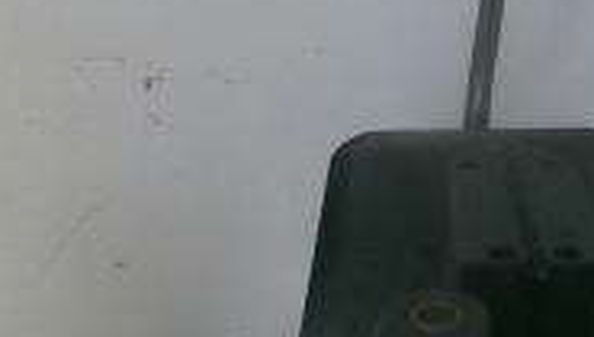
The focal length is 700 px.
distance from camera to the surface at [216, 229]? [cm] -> 21 centimeters
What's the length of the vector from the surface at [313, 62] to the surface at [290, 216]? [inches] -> 3 inches
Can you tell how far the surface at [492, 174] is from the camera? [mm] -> 97 millimeters
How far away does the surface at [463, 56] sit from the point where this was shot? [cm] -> 25 centimeters
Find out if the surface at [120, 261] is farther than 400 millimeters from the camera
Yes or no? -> no
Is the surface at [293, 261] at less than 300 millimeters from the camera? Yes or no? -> yes
